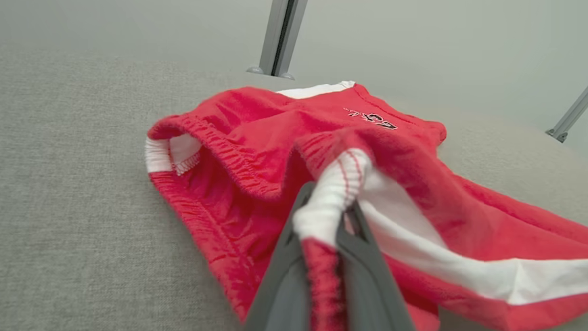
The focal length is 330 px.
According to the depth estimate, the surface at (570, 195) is 0.360 m from the camera.
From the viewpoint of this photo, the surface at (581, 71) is 0.913 m away.
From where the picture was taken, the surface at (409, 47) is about 0.770 m away.
